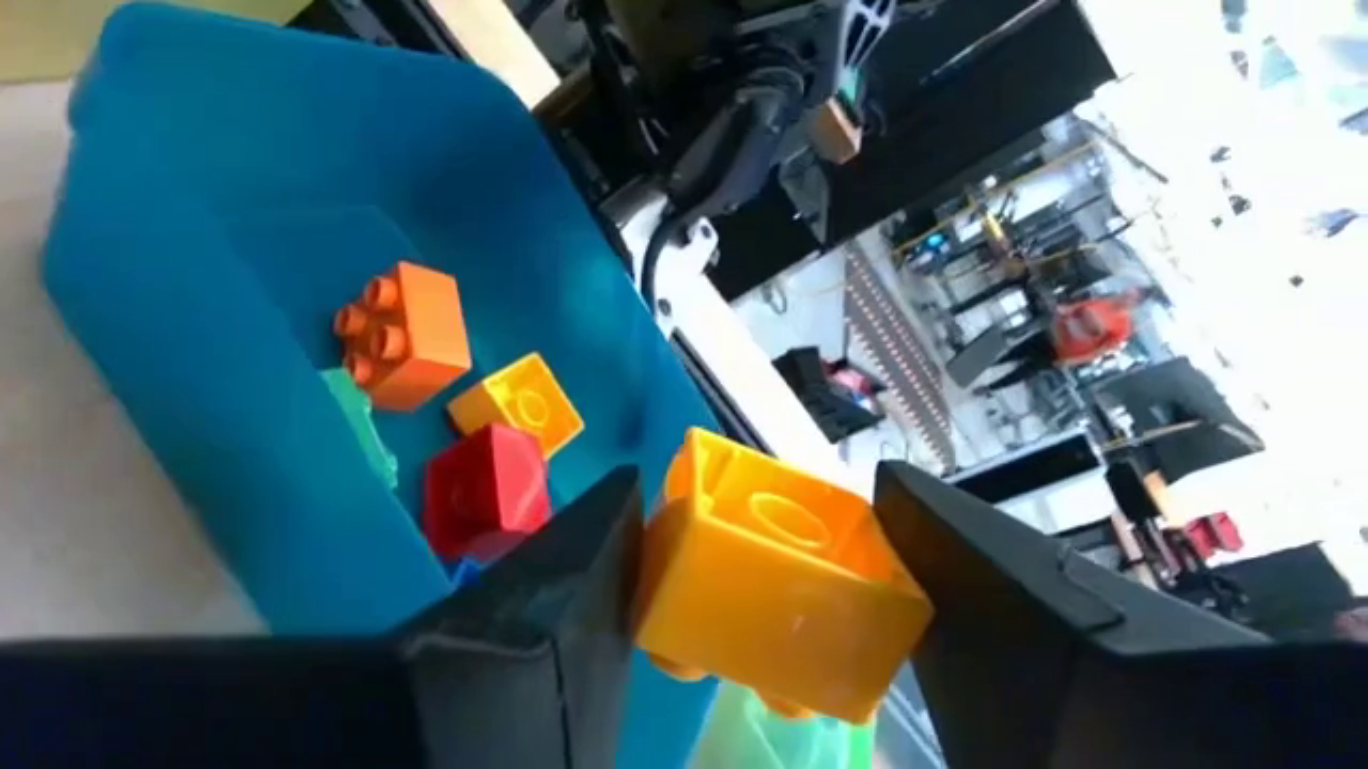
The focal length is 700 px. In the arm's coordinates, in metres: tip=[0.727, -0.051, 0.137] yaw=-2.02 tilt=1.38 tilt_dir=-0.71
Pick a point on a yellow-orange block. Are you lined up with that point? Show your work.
Yellow-orange block: pixel (774, 562)
Going straight down, the gripper lands at: (741, 501)
Gap right in the image ≈ -0.009 m, after correcting for the viewing angle (in raw pixels, the point is right of the landing spot)
Gap up in the image ≈ -0.022 m
Image right, in the arm's axes = (cos(yaw), sin(yaw)) = (cos(-2.02), sin(-2.02)) = (-0.434, -0.901)
Image up, in the arm's axes = (-sin(yaw), cos(yaw)) = (0.901, -0.434)
Move = gap right * image right + gap up * image up = -0.009 * (-0.434, -0.901) + (-0.022) * (0.901, -0.434) = (-0.016, 0.018) m
New position = tip + move = (0.727, -0.051) + (-0.016, 0.018) = (0.711, -0.033) m
Distance to move = sqrt((-0.016)^2 + 0.018^2) = 0.024 m
Lined up (within 0.02 m)? 0.024 >= 0.02, so no
